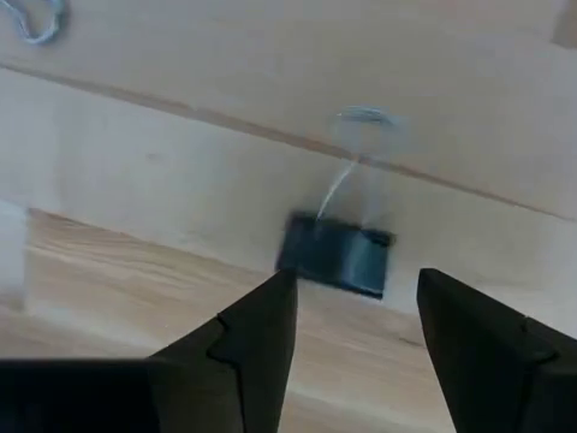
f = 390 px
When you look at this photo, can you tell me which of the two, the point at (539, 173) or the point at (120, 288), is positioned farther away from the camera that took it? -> the point at (120, 288)
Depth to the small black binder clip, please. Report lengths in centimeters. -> roughly 12 centimeters
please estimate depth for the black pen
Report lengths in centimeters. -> I don't see the black pen anywhere in the frame.
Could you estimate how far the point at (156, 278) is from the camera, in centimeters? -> roughly 14 centimeters
